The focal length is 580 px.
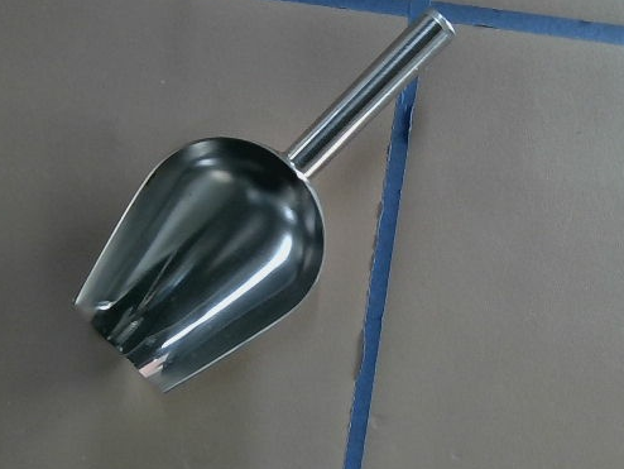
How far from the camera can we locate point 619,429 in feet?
1.077

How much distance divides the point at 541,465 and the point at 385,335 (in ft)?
0.383

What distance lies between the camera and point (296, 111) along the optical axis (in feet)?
1.056

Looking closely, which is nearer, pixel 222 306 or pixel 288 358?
pixel 222 306

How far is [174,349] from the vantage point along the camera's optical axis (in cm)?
31.5

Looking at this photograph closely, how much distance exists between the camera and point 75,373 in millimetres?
332

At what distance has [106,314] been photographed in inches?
12.34

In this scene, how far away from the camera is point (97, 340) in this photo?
1.085ft

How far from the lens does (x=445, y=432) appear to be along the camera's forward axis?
1.083 ft

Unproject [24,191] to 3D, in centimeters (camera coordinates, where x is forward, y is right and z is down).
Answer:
(32.7, -16.1, -2.4)

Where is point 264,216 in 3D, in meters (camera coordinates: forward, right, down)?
(0.293, -0.024, -0.009)

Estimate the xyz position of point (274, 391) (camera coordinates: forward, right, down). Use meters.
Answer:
(0.331, -0.021, 0.089)

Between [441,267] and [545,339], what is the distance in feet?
0.234

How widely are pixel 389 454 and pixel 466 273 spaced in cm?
11.2

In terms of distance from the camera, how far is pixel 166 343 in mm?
314

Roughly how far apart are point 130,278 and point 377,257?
133 millimetres

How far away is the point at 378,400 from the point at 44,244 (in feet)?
0.683

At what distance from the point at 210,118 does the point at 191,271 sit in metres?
0.086

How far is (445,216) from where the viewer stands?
323 mm
